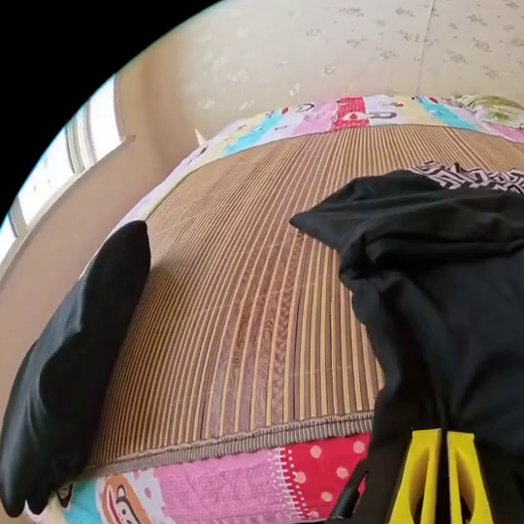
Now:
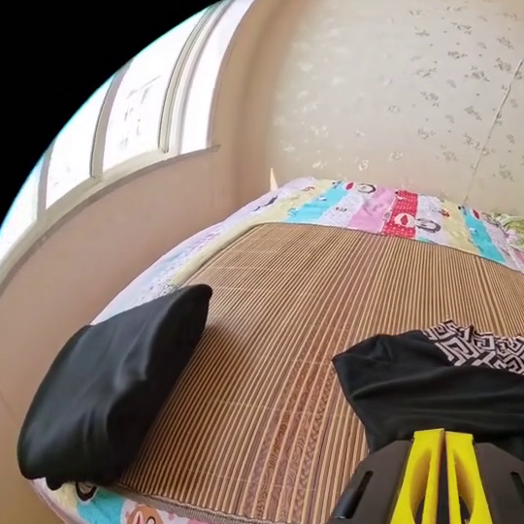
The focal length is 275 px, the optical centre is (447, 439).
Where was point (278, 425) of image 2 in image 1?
[240, 317]
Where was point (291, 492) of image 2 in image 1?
[265, 386]
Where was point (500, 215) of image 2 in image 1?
[461, 97]
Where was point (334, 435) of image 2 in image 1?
[311, 304]
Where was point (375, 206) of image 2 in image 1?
[317, 115]
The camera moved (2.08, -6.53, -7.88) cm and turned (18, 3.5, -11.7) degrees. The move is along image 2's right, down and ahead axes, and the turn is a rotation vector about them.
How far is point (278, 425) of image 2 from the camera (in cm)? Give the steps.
In image 1: (240, 317)
Lens distortion: too large to triangulate
Depth by eye ~ 28.5 cm
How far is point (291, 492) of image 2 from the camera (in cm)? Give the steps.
In image 1: (265, 386)
Lens distortion: too large to triangulate
Depth by eye ~ 25.2 cm
